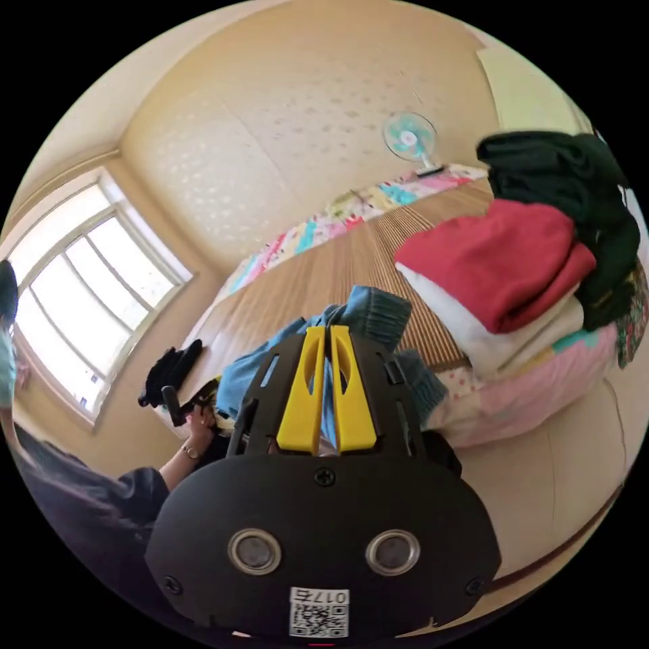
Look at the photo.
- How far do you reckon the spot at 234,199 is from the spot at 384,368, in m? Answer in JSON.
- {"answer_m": 1.9}
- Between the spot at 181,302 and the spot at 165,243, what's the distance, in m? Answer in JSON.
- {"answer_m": 0.6}
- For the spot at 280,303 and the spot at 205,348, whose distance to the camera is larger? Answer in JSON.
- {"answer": "spot at 205,348"}
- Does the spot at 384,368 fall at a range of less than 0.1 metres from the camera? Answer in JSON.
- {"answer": true}
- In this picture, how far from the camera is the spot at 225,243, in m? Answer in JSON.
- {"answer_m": 1.6}
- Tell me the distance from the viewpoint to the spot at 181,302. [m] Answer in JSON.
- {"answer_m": 1.5}
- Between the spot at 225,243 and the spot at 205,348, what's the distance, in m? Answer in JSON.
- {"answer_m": 1.3}
